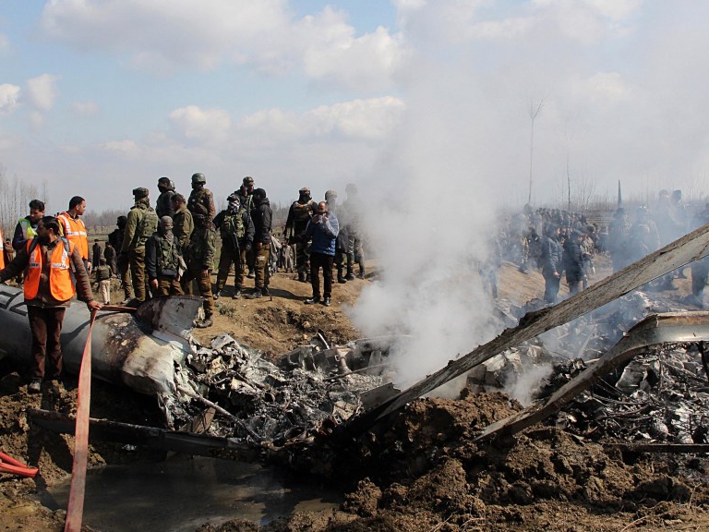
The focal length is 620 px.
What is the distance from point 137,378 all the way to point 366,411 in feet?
8.61

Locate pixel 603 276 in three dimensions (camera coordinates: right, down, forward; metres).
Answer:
(8.12, 0.35, 19.70)

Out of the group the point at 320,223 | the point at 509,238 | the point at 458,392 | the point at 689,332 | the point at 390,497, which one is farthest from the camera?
the point at 509,238

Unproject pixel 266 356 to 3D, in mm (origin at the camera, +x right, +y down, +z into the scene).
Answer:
(-1360, 1397, 9650)

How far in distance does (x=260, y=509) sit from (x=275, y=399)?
1720mm

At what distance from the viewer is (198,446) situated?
19.4ft

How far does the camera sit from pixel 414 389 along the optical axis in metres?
5.19

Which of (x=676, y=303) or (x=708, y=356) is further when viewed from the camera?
(x=676, y=303)

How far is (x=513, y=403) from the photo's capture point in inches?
243

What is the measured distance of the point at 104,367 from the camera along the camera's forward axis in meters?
6.84

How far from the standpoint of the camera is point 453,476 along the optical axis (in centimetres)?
479

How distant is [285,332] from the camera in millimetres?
11122

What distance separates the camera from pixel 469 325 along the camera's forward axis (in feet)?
31.6

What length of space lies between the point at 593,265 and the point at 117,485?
55.9ft

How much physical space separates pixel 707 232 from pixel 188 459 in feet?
17.9

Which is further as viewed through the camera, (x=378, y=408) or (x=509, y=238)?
(x=509, y=238)

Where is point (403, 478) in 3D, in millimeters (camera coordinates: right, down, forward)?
(423, 1813, 5234)

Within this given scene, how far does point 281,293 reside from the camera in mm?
12743

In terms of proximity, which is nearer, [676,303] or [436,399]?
[436,399]

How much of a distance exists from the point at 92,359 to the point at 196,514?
244cm

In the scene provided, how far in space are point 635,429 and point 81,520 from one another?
5014 mm

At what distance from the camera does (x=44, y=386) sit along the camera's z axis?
6902mm

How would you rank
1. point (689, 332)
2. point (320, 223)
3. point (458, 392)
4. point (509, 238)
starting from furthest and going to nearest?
point (509, 238) → point (320, 223) → point (458, 392) → point (689, 332)
